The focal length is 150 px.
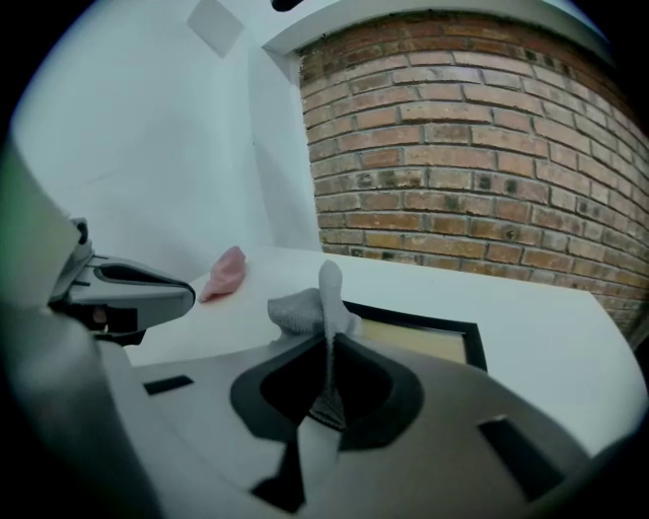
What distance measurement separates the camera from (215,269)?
0.821 feet

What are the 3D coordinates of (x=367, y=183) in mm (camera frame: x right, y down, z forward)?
(108, -220, 414)

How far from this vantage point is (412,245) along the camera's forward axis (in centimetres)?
42.3

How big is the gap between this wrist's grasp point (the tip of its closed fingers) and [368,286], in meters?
0.12

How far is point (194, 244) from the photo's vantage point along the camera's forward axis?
326mm

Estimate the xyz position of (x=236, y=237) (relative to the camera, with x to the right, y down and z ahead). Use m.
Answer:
(-0.263, -0.061, 0.390)

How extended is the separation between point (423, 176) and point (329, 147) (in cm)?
29.2

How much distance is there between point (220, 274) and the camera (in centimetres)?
23.7

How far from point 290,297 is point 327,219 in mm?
435

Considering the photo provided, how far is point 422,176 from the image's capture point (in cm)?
33.4

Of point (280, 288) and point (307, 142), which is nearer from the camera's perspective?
point (280, 288)

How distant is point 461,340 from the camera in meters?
0.10

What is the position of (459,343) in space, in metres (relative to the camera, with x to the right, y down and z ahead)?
(0.112, 0.073, 0.099)

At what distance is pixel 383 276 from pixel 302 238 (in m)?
0.35

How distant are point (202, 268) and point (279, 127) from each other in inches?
18.04

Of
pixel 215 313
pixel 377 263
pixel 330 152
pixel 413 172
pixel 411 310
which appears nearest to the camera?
pixel 411 310

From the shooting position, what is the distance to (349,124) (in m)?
0.36

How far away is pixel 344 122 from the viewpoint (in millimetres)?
360

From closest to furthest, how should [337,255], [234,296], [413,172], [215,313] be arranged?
1. [215,313]
2. [234,296]
3. [337,255]
4. [413,172]

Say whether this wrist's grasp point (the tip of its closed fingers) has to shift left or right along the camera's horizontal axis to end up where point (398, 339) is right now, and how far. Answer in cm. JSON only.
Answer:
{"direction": "right", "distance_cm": 6.7}

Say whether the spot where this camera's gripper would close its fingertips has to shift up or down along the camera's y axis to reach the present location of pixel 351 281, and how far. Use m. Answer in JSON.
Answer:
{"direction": "up", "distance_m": 0.020}

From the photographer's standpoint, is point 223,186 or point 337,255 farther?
point 223,186

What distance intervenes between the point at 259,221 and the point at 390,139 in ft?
1.39

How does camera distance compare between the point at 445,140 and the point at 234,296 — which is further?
the point at 445,140

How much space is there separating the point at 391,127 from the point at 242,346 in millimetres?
539

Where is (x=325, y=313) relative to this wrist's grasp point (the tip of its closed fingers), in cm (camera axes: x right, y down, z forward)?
(0.3, -1.2, 0.6)

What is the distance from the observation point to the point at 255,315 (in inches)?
7.08
